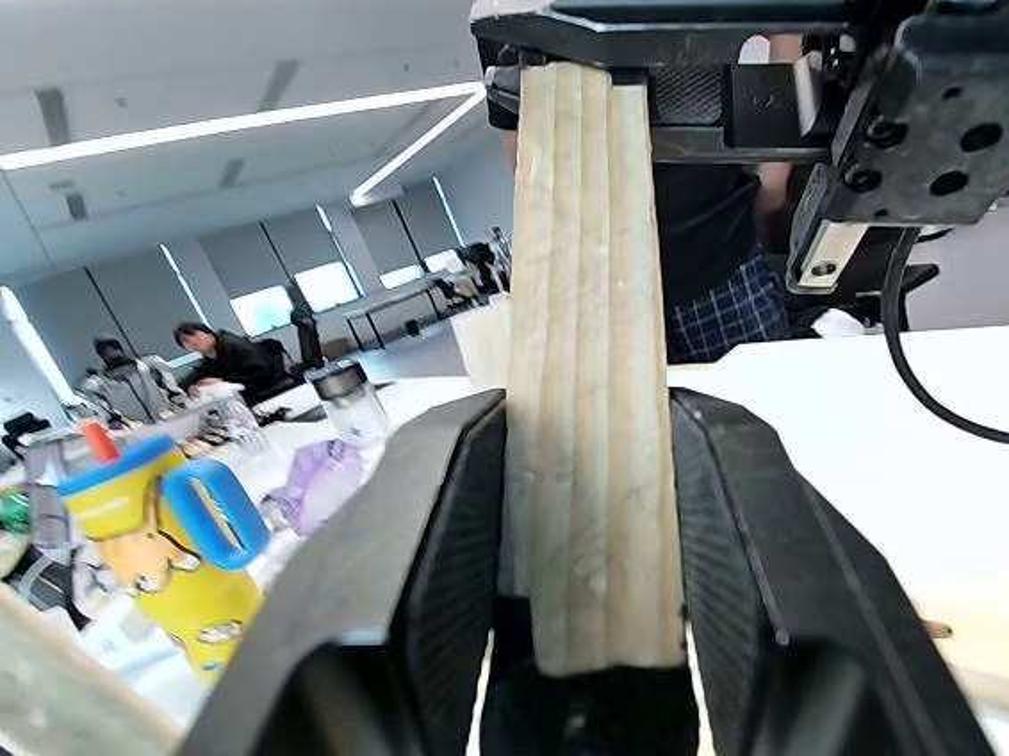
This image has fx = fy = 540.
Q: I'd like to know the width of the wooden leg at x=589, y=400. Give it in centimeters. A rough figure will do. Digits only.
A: 3
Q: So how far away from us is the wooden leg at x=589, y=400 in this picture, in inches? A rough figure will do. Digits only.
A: 4
